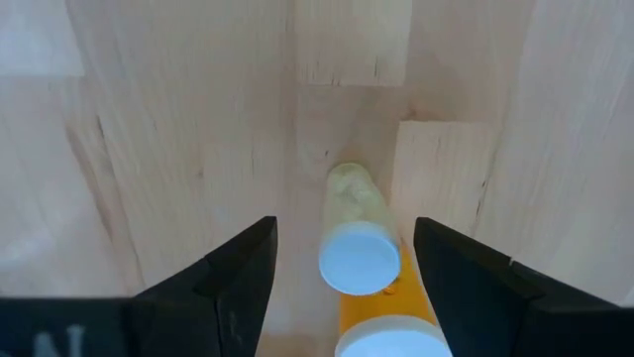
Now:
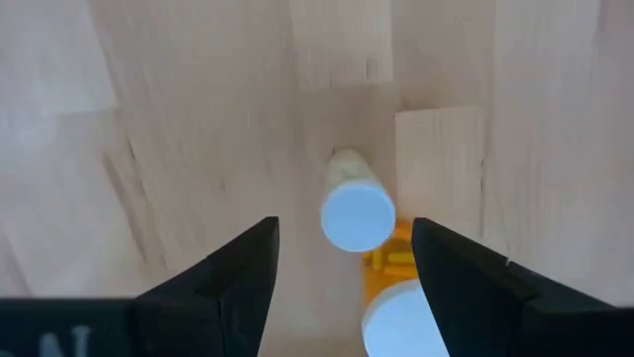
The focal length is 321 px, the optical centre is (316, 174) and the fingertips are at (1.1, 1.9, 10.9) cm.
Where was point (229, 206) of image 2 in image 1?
[208, 196]
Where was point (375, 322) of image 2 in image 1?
[357, 347]
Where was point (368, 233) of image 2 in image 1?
[367, 278]
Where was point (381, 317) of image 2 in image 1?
[365, 344]
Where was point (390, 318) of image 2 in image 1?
[376, 345]
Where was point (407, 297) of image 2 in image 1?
[397, 332]
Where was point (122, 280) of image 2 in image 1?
[86, 260]
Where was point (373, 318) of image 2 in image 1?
[355, 344]
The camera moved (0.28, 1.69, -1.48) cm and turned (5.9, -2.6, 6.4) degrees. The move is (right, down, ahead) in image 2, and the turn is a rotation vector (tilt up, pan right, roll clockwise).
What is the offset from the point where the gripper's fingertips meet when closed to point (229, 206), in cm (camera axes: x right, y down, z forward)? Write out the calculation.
Same point in image 1: (208, 196)
Lens distortion: small
Corrected for the turn = (208, 196) rotated by (-5.9, 2.6, -6.4) degrees = (228, 240)
Shift in y = 240 - 206 = 34 px
Pixels from centre = 240 - 174 = 66 px
Depth = (focal length * move down - pixels from centre * move ahead) / shift = (321 * 1.69 - 66 * (-1.48)) / 34 = (542.49 - (-97.68)) / 34 = 640.17 / 34 = 18.8 cm
Right of the camera = (x - centre x) * depth / focal length = (229 - 316) * 18.8 / 321 = -5.1 cm
Down from the camera = (y - centre y) * depth / focal length = (206 - 174) * 18.8 / 321 = 1.9 cm
From the fingertips = (right, down, depth) - fingertips = (-5.1, 1.9, 18.8) - (1.1, 1.9, 10.9) = (-6.2, 0.0, 7.9) cm
Would closing now pinch that exact spot? no
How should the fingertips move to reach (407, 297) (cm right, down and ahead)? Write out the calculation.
Same point in image 1: (397, 332)
Lens distortion: small
Corrected for the turn = (397, 332) rotated by (-5.9, 2.6, -6.4) degrees = (438, 366)
Shift in y = 366 - 297 = 69 px
Pixels from centre = 366 - 174 = 192 px
Depth = (focal length * move down - pixels from centre * move ahead) / shift = (321 * 1.69 - 192 * (-1.48)) / 69 = (542.49 - (-284.16)) / 69 = 826.65 / 69 = 12.0 cm
Right of the camera = (x - centre x) * depth / focal length = (407 - 316) * 12.0 / 321 = 3.4 cm
Down from the camera = (y - centre y) * depth / focal length = (297 - 174) * 12.0 / 321 = 4.6 cm
From the fingertips = (right, down, depth) - fingertips = (3.4, 4.6, 12.0) - (1.1, 1.9, 10.9) = (2.3, 2.7, 1.1) cm
Would closing now pinch that exact spot? no
